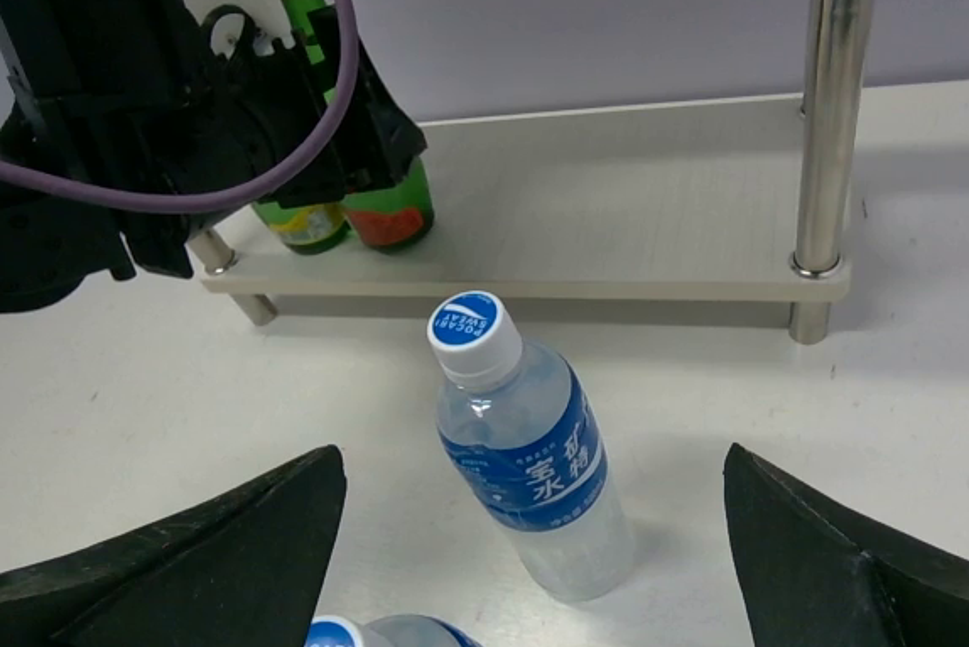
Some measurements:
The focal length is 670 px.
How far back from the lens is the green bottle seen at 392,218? approximately 47.1 centimetres
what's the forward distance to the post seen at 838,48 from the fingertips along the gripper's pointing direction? approximately 22.2 centimetres
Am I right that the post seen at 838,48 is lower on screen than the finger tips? no
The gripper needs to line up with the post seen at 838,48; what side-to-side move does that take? 13.0 centimetres to the right
